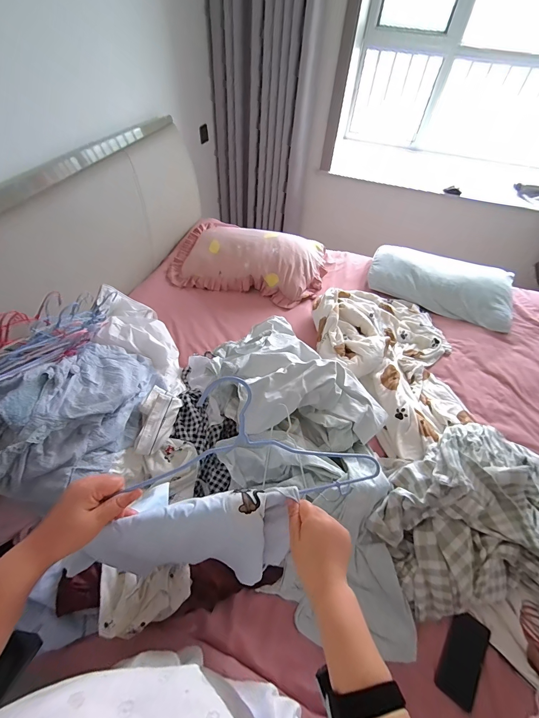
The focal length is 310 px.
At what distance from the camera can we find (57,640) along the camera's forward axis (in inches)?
25.89

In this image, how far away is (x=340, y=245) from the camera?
2.33m

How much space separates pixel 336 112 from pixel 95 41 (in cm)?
139.2

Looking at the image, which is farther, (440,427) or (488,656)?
(440,427)

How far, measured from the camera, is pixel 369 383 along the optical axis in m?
1.09

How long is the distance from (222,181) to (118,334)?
166.0 cm

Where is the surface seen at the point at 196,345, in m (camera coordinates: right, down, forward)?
(-0.296, -0.054, 1.268)

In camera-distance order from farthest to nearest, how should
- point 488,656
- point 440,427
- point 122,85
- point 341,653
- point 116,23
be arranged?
point 122,85 > point 116,23 > point 440,427 > point 488,656 > point 341,653

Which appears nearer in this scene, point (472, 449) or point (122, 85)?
point (472, 449)

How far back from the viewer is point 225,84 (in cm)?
188.4

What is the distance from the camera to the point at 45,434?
729 millimetres

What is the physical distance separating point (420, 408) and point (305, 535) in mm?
792

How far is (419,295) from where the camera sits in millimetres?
1435

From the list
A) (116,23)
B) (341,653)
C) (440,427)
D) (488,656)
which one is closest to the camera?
(341,653)

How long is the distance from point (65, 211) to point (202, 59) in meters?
1.41

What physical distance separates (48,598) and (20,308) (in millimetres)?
894

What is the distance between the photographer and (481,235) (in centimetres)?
219.5

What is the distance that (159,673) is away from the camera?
0.967ft

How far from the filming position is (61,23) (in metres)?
1.00

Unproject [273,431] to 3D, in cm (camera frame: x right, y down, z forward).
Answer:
(1.1, 19.3, 83.6)

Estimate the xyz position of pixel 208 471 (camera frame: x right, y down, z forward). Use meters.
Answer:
(-0.172, 0.319, 0.886)

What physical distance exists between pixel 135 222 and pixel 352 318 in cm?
96.5

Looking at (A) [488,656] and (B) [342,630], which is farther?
(A) [488,656]
